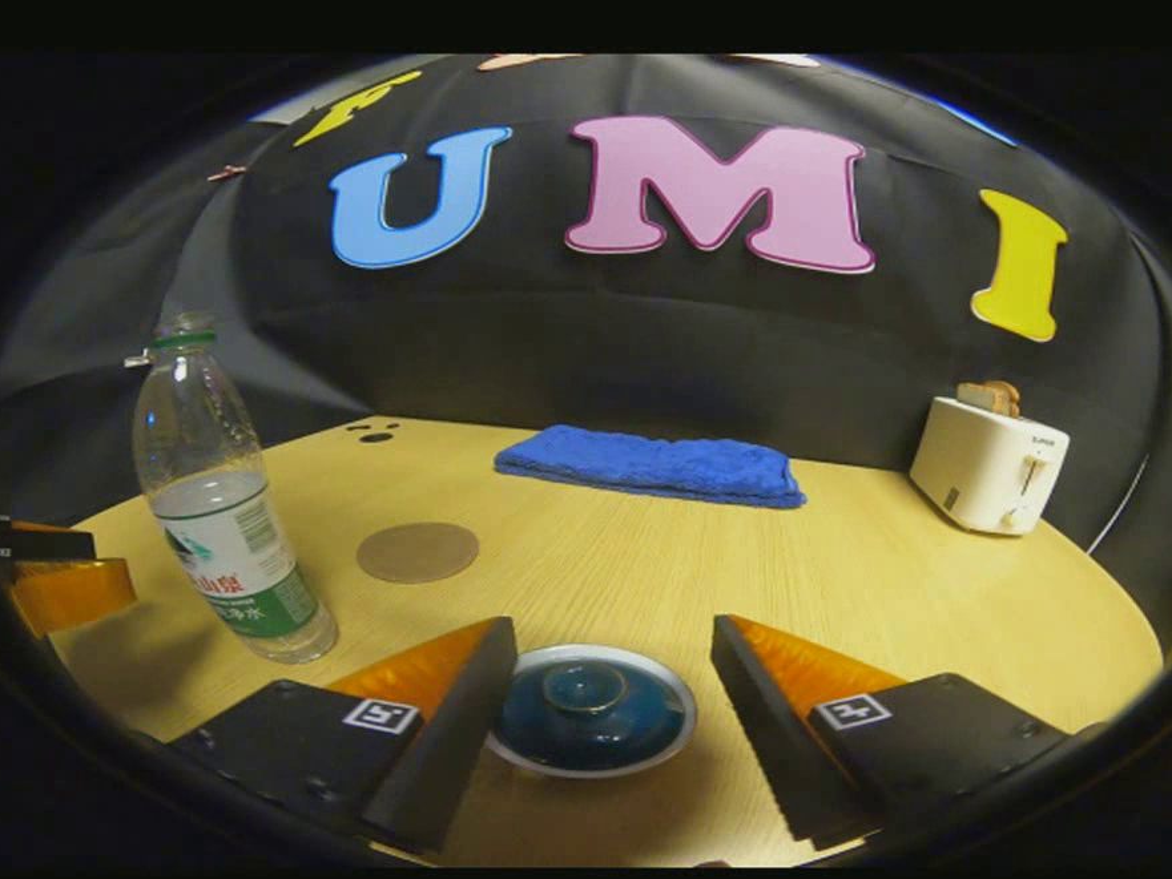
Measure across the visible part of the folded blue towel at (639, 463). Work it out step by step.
Real size: about 35.4 cm
Edge pixels: (503, 450), (794, 478)
Size in the image = sqrt((794 - 503)^2 + (478 - 450)^2) = 292 px
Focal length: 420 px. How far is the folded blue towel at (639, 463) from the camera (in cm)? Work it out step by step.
Distance = focal length * real size / size in the image = 420 * 35.4 / 292 = 50.9 cm
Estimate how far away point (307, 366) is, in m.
0.722
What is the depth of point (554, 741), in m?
0.120
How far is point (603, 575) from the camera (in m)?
0.306
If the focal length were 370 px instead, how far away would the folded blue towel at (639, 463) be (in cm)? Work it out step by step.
Distance = focal length * real size / size in the image = 370 * 35.4 / 292 = 44.9 cm
